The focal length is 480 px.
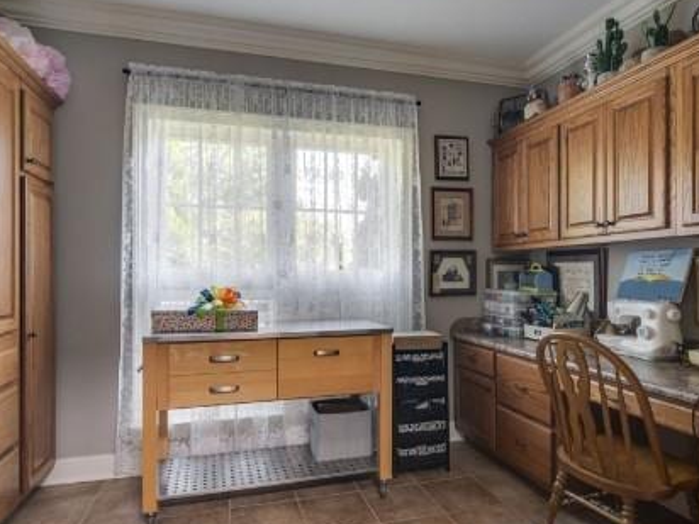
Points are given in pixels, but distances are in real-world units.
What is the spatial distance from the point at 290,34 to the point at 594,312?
7.95ft

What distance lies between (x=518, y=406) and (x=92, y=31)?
3.10 meters

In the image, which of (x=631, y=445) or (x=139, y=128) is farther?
(x=139, y=128)

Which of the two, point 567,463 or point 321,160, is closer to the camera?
point 567,463

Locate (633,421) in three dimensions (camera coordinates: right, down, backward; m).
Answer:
(1.34, 0.75, -2.24)

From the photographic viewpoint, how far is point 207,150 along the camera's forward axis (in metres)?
2.80

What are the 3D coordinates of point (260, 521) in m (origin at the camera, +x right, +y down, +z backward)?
(-0.42, 1.22, -2.28)

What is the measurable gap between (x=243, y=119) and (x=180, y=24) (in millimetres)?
622

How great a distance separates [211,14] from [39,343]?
6.53 feet

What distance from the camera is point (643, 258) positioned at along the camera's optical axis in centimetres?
244

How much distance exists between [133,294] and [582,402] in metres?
2.28

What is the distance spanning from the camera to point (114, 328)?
2.74m

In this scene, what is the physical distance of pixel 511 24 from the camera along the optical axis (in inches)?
110

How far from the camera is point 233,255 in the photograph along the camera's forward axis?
2.84 meters

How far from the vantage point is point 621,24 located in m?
2.59

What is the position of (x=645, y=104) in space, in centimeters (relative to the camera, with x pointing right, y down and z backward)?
(133, -71, -213)

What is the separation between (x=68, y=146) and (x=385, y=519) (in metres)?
2.57

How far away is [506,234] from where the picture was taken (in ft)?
10.4

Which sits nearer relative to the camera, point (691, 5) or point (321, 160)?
point (691, 5)

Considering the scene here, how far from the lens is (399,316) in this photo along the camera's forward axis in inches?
122

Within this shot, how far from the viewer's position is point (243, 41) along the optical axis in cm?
288
